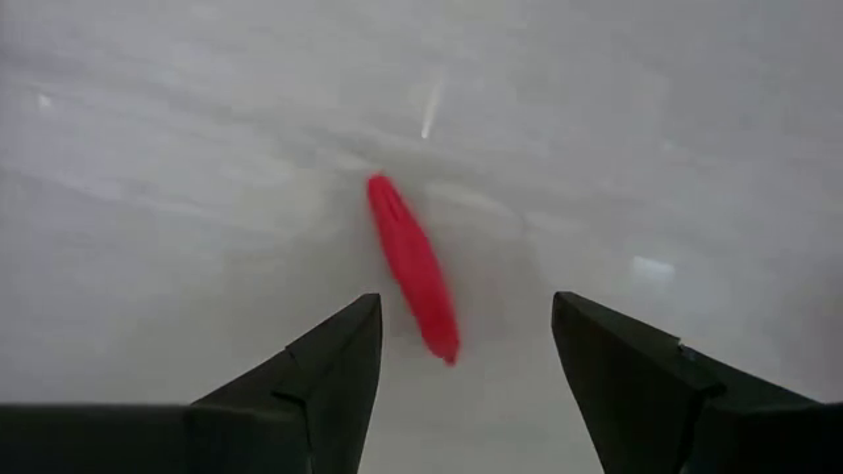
Measured across, the slender red toy pepper comes to 15 mm.
At full length, the slender red toy pepper measures close to 62 mm.
Seen from the camera, the slender red toy pepper lies at a depth of 127 mm.
